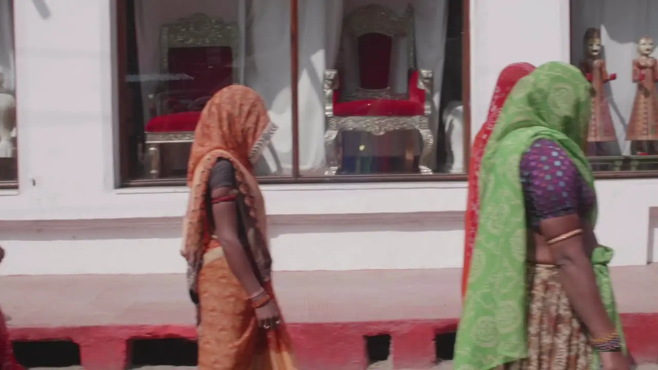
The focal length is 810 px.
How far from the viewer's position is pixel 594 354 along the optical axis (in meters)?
2.40

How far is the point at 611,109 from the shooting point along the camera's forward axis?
6770 millimetres

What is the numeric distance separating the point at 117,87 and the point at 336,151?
1785 mm

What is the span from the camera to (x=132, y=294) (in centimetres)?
544

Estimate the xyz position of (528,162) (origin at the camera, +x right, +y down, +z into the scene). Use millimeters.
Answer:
(567, -64, 2311)

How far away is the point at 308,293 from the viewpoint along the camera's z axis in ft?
17.6

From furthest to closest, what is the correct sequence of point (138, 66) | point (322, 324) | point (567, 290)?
point (138, 66), point (322, 324), point (567, 290)

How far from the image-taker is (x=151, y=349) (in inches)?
194

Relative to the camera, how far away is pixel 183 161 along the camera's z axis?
6.49 m

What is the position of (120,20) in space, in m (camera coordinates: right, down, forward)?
(-1.61, -1.27, 6.26)

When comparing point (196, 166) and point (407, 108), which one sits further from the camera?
point (407, 108)

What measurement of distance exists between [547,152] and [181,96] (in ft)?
15.3

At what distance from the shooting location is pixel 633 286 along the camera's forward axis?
5.41m

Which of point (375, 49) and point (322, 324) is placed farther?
point (375, 49)

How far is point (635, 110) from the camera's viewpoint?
6730mm

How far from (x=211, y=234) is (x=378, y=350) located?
2.07 meters

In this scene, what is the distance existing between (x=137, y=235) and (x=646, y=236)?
383cm

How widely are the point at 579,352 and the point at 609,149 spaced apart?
457cm

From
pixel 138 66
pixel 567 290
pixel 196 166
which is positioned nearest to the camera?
pixel 567 290

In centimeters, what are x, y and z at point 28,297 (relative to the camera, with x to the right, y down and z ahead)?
(-199, 74, 538)

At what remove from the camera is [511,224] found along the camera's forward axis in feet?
7.66

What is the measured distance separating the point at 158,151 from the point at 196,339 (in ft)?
7.31
